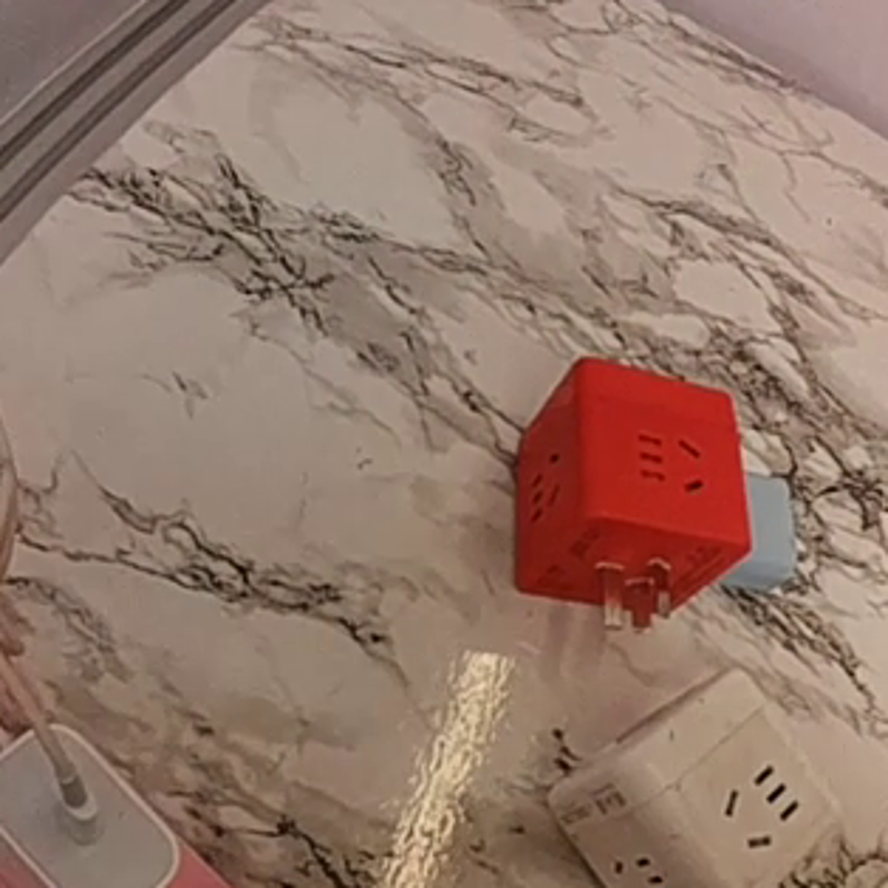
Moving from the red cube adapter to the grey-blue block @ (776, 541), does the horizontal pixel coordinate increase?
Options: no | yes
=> yes
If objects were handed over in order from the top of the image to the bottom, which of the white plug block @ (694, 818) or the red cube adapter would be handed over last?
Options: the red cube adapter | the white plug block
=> the white plug block
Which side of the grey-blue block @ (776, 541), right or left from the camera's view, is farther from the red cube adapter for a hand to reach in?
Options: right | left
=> right
